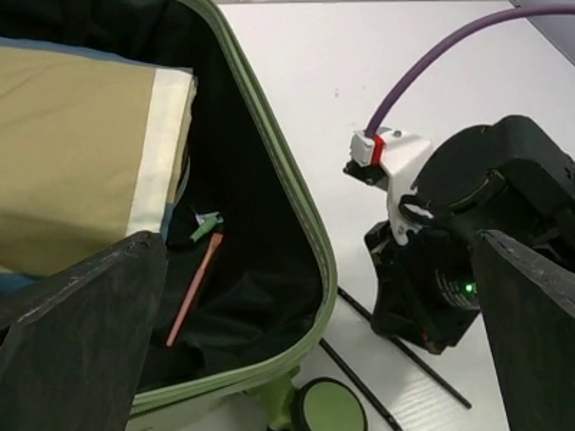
Input: What's the camera depth reading for point (120, 177)?
A: 0.162 m
B: 0.251 m
C: 0.390 m
Output: C
Input: For this photo, is point (157, 10) or point (269, 160) closer to the camera?
A: point (157, 10)
B: point (269, 160)
Output: B
Input: Is the separation between point (414, 313) and the camera under 0.74 m?
A: No
B: Yes
Output: B
Input: Looking at this photo, what's the depth of point (173, 168)?
A: 1.238 m
B: 0.710 m
C: 0.408 m
Output: C
Input: What depth does the camera see point (150, 17) at?
A: 0.366 m
B: 0.159 m
C: 0.557 m
D: 0.241 m
Output: C
